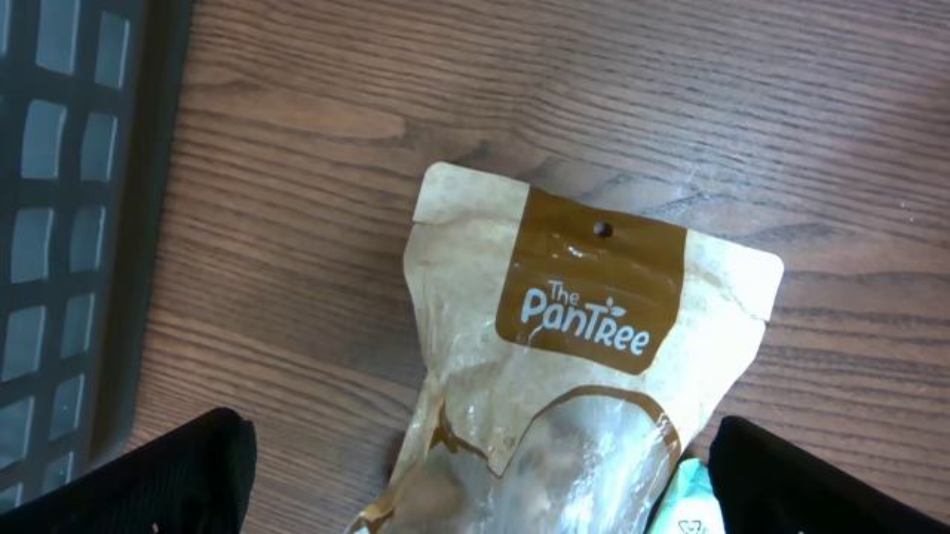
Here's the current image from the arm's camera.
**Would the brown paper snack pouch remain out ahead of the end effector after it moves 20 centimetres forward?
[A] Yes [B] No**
B

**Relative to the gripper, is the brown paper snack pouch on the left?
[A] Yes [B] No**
B

